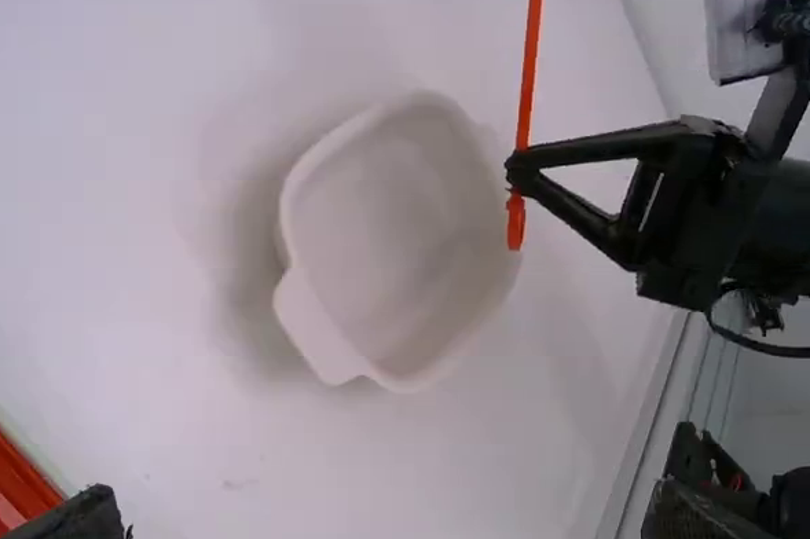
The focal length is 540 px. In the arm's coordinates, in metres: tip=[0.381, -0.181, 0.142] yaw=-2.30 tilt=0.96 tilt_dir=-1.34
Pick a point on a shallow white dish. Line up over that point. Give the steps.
Shallow white dish: at (399, 257)
Going straight down, the gripper lands at: (122, 489)
Offset right in the image ≈ 0.155 m
Offset up in the image ≈ 0.144 m
Image right, in the arm's axes = (cos(yaw), sin(yaw)) = (cos(-2.30), sin(-2.30)) = (-0.666, -0.746)
Image up, in the arm's axes = (-sin(yaw), cos(yaw)) = (0.746, -0.666)
Move = offset right × image right + offset up × image up = 0.155 × (-0.666, -0.746) + 0.144 × (0.746, -0.666) = (0.004, -0.212) m
Goal = tip + move = (0.381, -0.181) + (0.004, -0.212) = (0.385, -0.393) m
Distance to move = √(0.004² + (-0.212)²) = 0.212 m
Lined up before the move (within 0.02 m)? 0.212 ≥ 0.02, so no
